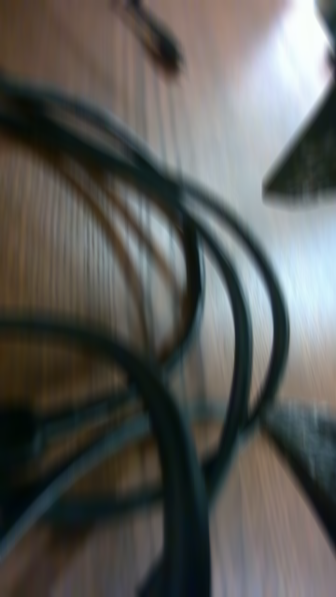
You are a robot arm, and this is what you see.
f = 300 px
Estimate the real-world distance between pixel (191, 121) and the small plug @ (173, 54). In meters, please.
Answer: 0.056
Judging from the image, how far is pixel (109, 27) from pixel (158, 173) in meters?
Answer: 0.121
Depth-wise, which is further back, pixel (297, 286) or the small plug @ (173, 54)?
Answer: small plug @ (173, 54)
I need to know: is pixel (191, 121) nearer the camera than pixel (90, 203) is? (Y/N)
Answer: N.
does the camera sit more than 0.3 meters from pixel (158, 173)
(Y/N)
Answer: N.
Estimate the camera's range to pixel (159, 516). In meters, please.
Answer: 0.091
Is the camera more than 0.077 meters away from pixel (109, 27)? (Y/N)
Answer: Y.
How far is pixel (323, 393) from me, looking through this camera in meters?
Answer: 0.147
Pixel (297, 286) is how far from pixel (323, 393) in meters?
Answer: 0.059
